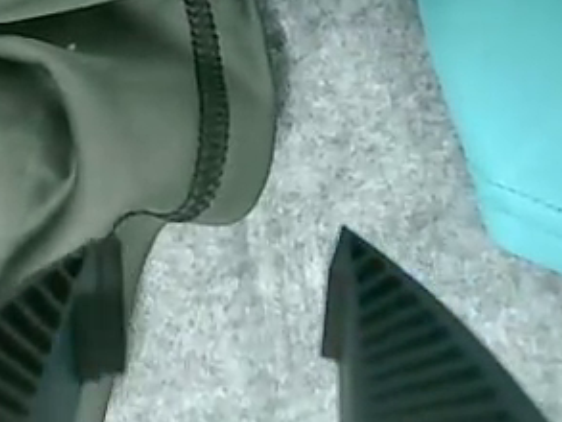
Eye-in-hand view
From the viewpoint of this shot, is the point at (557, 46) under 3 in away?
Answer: No.
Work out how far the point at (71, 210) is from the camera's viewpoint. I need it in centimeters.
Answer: 17.4 cm.
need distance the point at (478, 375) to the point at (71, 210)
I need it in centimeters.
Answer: 9.8 cm.
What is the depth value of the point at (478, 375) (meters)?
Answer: 0.102 m.
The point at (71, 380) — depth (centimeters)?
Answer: 11.7 cm.
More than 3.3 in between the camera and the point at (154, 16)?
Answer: Yes.
